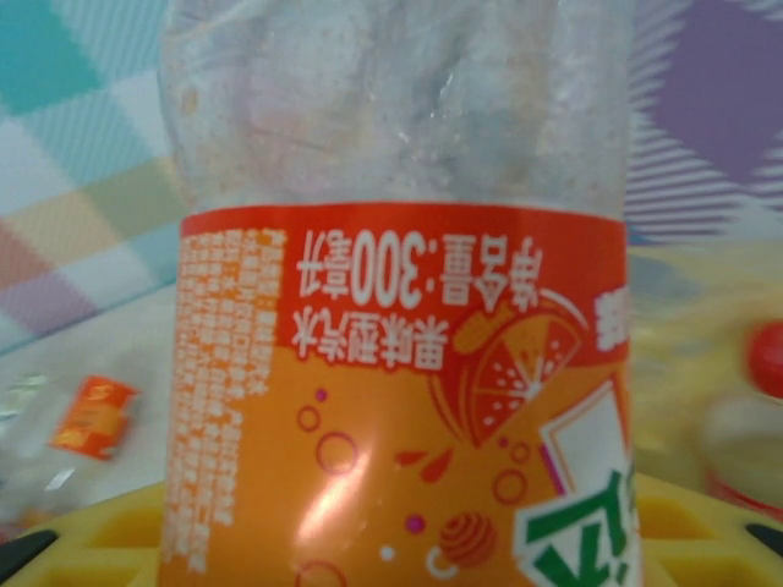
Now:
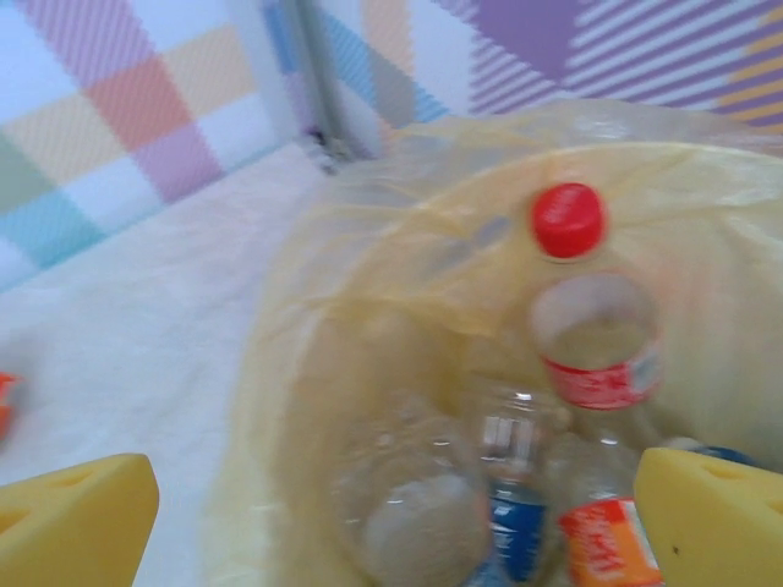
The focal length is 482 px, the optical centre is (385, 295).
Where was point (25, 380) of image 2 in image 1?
[143, 395]
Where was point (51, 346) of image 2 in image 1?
[167, 362]
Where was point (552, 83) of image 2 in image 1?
[738, 186]
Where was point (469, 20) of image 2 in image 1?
[640, 109]
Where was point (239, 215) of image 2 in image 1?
hidden
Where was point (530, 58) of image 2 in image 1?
[711, 157]
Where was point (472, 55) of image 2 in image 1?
[636, 142]
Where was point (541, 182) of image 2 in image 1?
[760, 315]
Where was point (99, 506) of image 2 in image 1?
on the gripper
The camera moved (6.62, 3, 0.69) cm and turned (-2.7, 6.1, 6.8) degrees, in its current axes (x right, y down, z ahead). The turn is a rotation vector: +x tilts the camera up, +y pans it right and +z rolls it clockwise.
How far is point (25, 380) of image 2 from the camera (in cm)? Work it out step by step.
In image 1: (143, 395)
Lens distortion: small
With the camera's turn undone = (143, 395) rotated by (2.7, -6.1, -6.8) degrees = (91, 409)
Shift in x = 91 - 25 = 66 px
Pixels from centre = 91 - 385 = -294 px
Depth = (focal length * move right - pixels from centre * move ahead) / shift = (482 * 6.62 - (-294) * 0.69) / 66 = (3190.84 - (-202.86)) / 66 = 3393.7 / 66 = 51.4 cm
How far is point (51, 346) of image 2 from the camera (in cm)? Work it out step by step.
In image 1: (167, 362)
Lens distortion: small
With the camera's turn undone = (167, 362) rotated by (2.7, -6.1, -6.8) degrees = (113, 372)
Shift in x = 113 - 51 = 62 px
Pixels from centre = 113 - 385 = -272 px
Depth = (focal length * move right - pixels from centre * move ahead) / shift = (482 * 6.62 - (-272) * 0.69) / 62 = (3190.84 - (-187.68)) / 62 = 3378.52 / 62 = 54.5 cm
